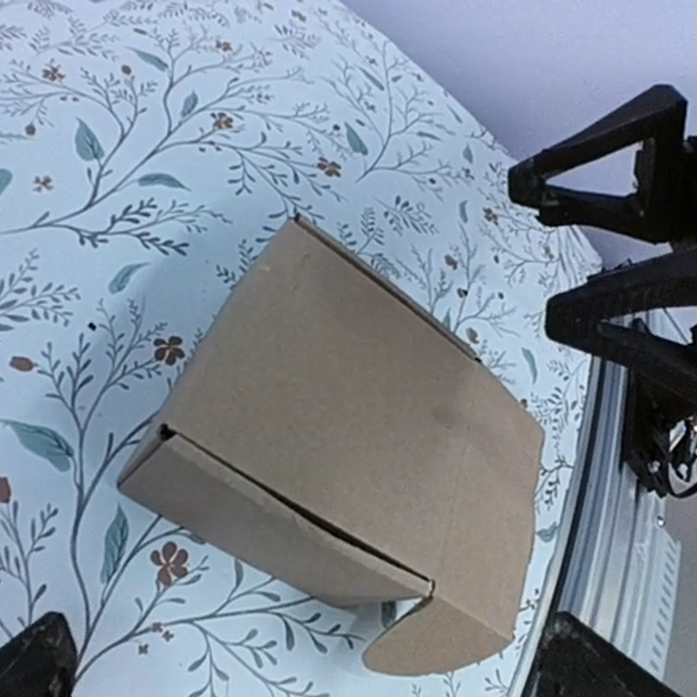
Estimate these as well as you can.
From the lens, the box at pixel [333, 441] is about 17.1 cm away.
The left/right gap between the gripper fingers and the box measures 0.8 cm to the right.
